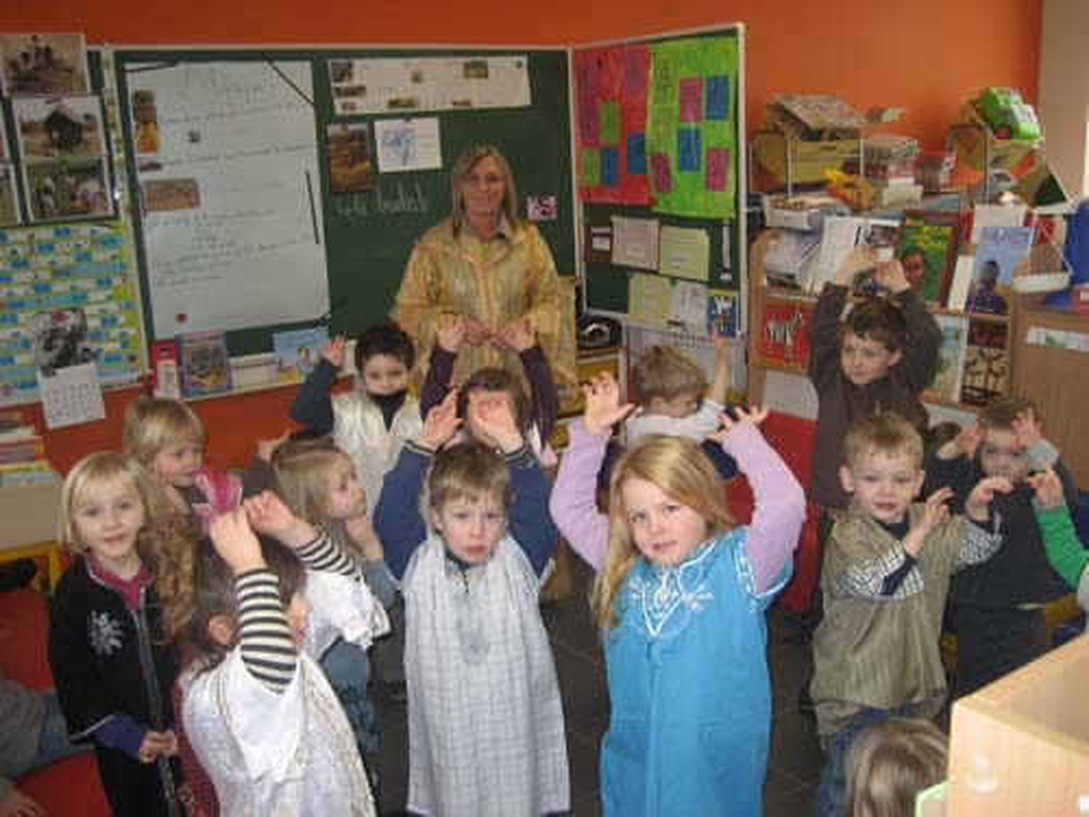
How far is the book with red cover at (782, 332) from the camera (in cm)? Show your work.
Edge pixels: (784, 296), (785, 369)
Actual size ~ 31.5 cm
Size in pixels = sqrt((785 - 784)**2 + (369 - 296)**2) = 73 px
Focal length ~ 1120 px
Distance from the camera = focal length * actual size / size in pixels = 1120 * 31.5 / 73 = 483.3 cm
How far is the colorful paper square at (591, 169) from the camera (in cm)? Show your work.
Edge pixels: (589, 147), (590, 187)
Actual size ~ 19.2 cm
Size in pixels = sqrt((590 - 589)**2 + (187 - 147)**2) = 40 px
Distance from the camera = focal length * actual size / size in pixels = 1120 * 19.2 / 40 = 537.6 cm
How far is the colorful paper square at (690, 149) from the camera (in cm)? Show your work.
Edge pixels: (689, 127), (689, 171)
Actual size ~ 19.0 cm
Size in pixels = 171 - 127 = 44 px
Distance from the camera = focal length * actual size / size in pixels = 1120 * 19.0 / 44 = 483.6 cm
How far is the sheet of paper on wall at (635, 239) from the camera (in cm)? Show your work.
Edge pixels: (635, 217), (635, 268)
Actual size ~ 24.0 cm
Size in pixels = 268 - 217 = 51 px
Distance from the camera = focal length * actual size / size in pixels = 1120 * 24.0 / 51 = 527.1 cm
